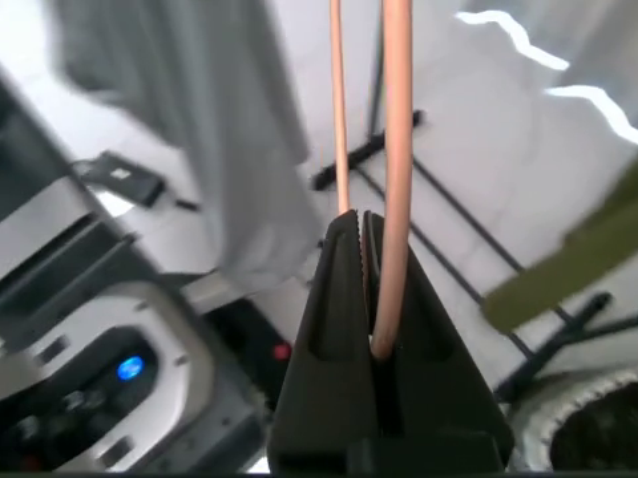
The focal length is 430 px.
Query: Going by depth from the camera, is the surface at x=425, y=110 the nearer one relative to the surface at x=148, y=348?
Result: No.
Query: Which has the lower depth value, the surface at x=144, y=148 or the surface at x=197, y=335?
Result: The surface at x=197, y=335.
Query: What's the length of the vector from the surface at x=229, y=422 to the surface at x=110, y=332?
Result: ~13.0 centimeters.
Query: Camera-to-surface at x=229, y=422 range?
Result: ~36.2 centimeters.
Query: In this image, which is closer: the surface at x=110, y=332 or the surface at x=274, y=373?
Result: The surface at x=110, y=332.
